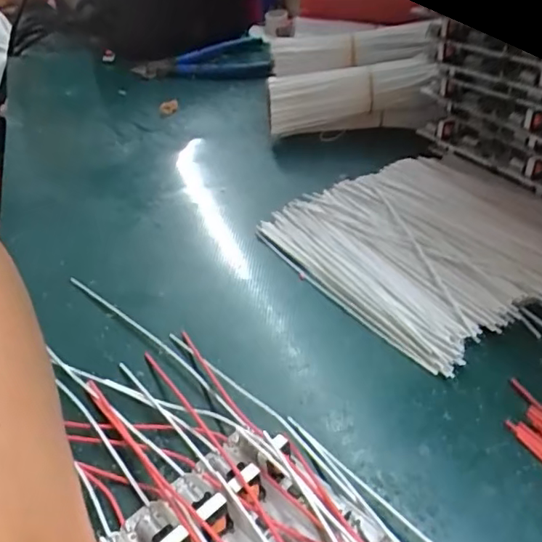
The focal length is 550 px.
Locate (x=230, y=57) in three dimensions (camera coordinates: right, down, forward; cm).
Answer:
(-3.8, -20.0, 51.3)

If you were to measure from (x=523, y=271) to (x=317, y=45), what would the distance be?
0.22 m

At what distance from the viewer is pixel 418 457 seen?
0.648 ft

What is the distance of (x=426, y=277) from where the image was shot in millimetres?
263

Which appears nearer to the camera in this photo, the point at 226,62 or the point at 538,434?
the point at 538,434

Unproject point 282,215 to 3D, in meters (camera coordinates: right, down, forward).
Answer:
(0.007, -0.033, 0.328)

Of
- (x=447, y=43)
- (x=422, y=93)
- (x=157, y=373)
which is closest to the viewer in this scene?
(x=157, y=373)

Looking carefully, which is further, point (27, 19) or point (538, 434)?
point (27, 19)

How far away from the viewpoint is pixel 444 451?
19.8 cm

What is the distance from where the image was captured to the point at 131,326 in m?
0.27

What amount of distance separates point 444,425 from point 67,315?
18.6 centimetres

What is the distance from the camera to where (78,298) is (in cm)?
28.9

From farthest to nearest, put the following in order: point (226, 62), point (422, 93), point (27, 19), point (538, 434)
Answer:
point (27, 19) > point (226, 62) > point (422, 93) > point (538, 434)

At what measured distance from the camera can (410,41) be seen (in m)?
0.37

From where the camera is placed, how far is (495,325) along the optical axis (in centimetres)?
23.7

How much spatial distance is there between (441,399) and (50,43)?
71.0 centimetres

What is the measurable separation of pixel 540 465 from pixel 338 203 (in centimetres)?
18.1

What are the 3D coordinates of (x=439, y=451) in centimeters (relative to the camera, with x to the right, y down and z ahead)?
(6.1, 6.6, 19.9)

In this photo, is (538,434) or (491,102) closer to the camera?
(538,434)

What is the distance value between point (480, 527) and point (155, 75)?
1.698 ft

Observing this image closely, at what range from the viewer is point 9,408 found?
0.653 ft

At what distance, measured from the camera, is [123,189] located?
1.264ft

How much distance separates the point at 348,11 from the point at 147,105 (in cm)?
20.1
